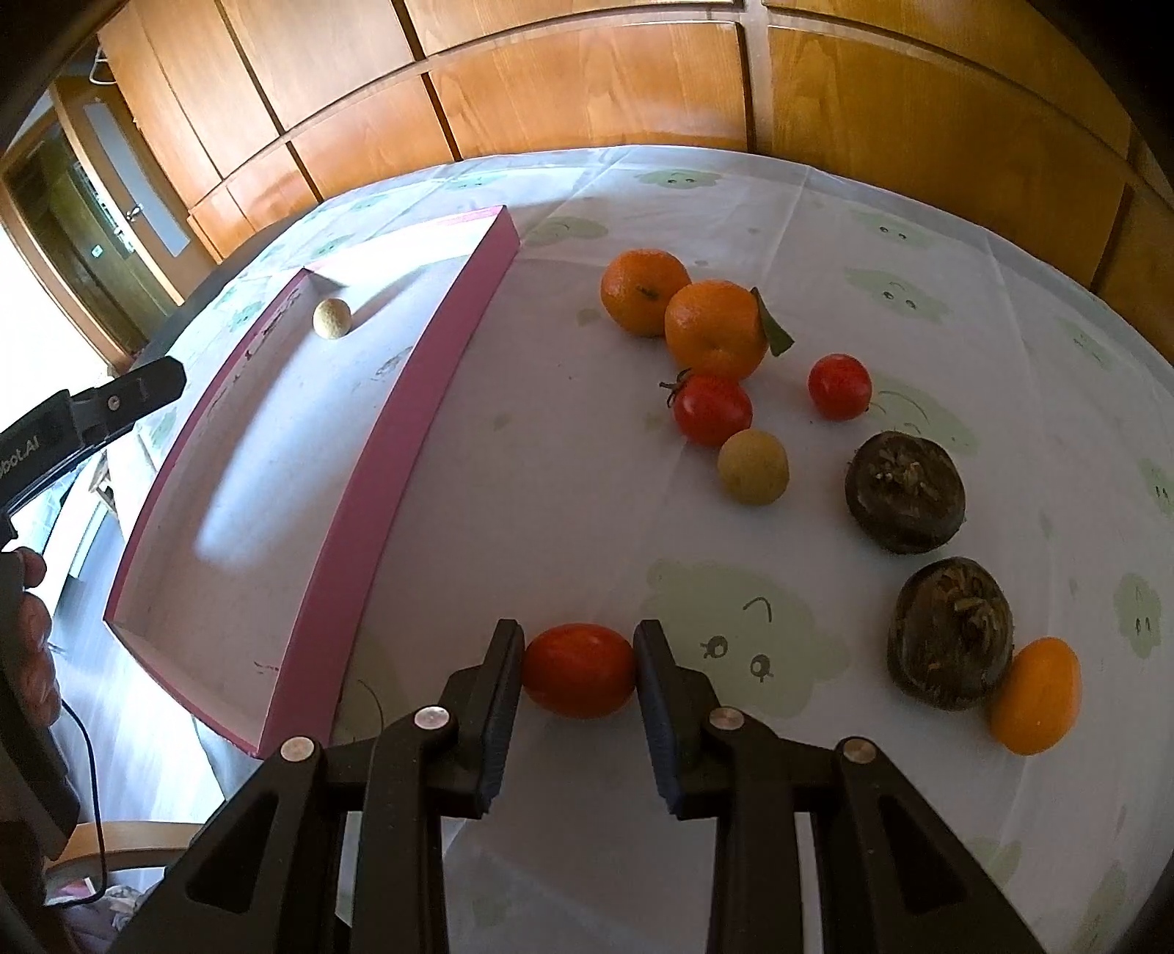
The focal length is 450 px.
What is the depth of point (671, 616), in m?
0.132
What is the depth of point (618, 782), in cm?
11.1
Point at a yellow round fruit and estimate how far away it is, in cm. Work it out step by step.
Pixel: (753, 467)
Edges: (745, 430), (760, 506)
Apparent size = √((760 - 745)² + (506 - 430)²) = 77 px
True size ≈ 2.4 cm
Depth = focal length · true size / apparent size = 450 · 2.4 / 77 = 14.0 cm
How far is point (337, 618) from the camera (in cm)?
13.1
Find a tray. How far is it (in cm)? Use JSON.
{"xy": [412, 412], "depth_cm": 16.6}
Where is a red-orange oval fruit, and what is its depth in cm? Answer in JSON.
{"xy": [580, 687], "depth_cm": 10.3}
